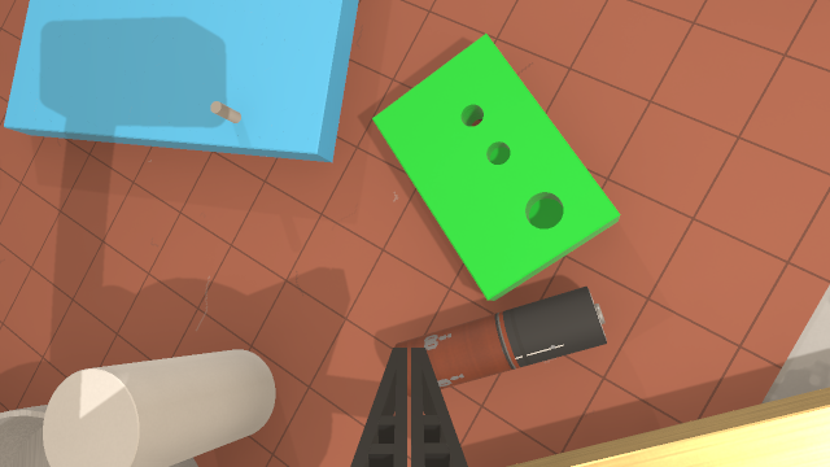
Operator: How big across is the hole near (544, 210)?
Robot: about 0.5 in
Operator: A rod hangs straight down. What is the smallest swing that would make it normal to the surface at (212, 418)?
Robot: about 90 deg
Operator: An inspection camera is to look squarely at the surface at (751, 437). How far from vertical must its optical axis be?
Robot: about 0 deg
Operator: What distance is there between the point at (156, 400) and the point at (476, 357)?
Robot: about 3.6 in
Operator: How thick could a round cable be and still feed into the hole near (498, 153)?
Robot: about 0.3 in
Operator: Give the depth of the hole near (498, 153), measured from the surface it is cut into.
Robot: about 0.3 in
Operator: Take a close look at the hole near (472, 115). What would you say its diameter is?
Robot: about 0.3 in
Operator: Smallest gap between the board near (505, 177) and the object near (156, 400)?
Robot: about 3.4 in
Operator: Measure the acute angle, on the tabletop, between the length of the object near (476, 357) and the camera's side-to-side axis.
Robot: about 17 deg
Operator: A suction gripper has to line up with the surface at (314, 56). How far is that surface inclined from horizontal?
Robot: about 0 deg
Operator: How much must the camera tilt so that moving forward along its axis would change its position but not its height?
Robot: about 72 deg
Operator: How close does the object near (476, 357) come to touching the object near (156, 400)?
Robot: about 2.1 in
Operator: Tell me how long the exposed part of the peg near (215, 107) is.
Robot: about 0.5 in
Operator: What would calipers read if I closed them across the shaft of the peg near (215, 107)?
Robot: about 0.2 in
